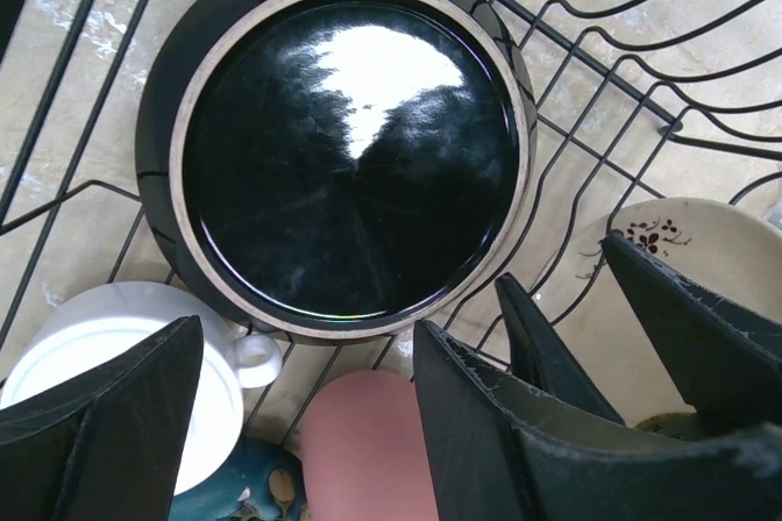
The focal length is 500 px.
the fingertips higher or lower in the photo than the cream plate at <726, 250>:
lower
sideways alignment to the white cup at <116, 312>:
left: 3.4 inches
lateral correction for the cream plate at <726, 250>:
right
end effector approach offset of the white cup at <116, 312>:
1.7 inches
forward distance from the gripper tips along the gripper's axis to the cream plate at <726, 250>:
3.3 inches
